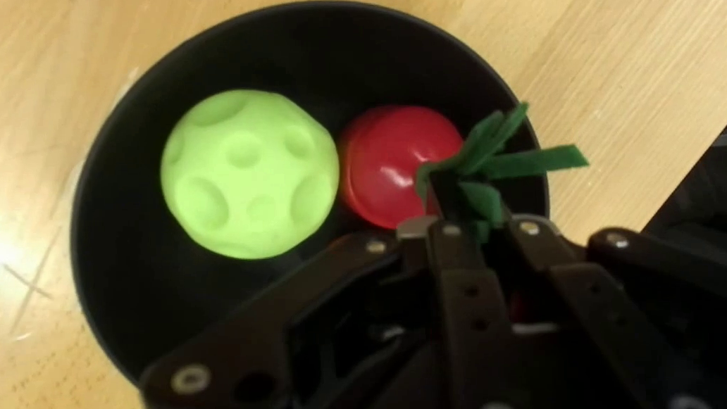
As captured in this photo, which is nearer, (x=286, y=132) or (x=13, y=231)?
(x=286, y=132)

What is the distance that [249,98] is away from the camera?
18.6 centimetres

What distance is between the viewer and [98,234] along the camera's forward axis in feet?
0.58

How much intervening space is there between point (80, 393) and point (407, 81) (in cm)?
21.7

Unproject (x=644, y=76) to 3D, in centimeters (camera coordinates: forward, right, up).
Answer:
(25.7, 14.4, 6.6)

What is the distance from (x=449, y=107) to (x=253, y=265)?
0.386 ft

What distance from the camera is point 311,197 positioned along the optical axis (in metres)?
0.19

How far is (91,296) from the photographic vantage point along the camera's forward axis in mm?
178

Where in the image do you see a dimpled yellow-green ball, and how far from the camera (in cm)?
[251,174], 17.4 cm

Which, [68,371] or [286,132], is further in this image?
[68,371]

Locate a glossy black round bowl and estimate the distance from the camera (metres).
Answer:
[302, 37], 0.178 metres

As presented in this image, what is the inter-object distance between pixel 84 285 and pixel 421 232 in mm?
116

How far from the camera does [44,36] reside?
205 mm

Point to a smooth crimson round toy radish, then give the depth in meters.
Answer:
[397, 160], 0.197 meters

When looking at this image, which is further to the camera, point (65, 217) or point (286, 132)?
point (65, 217)

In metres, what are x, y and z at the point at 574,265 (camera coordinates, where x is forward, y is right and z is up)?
(0.103, 0.043, -0.012)

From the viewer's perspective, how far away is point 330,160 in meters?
0.19

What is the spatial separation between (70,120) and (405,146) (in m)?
0.14

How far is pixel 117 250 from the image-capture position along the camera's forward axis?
190 millimetres

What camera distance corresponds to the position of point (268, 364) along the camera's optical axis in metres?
0.09
